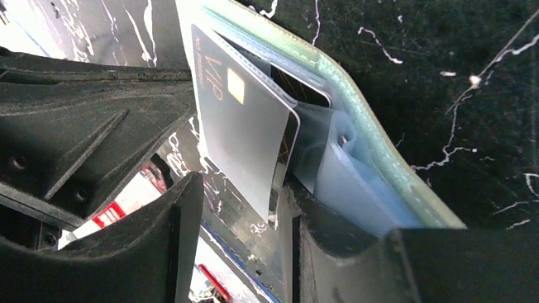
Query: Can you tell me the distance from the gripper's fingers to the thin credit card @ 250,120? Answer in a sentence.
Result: From the fingertips, the distance to the thin credit card @ 250,120 comes to 3.1 centimeters.
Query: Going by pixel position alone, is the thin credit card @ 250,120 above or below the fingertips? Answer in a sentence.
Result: In the shot, the thin credit card @ 250,120 is above the fingertips.
